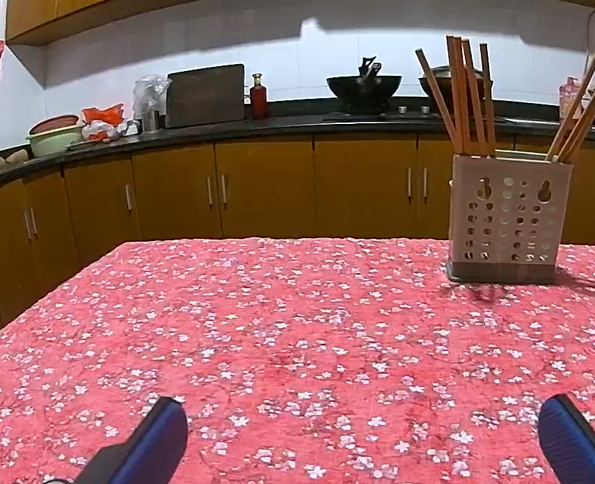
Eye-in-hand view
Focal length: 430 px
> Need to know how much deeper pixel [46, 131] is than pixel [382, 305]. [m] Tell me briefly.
1.556m farther.
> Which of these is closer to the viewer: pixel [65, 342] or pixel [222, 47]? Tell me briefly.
Looks like pixel [65, 342].
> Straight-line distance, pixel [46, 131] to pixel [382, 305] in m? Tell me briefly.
Estimated: 2.238m.
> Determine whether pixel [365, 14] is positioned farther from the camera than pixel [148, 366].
Yes
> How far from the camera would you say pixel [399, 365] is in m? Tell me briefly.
0.318m.
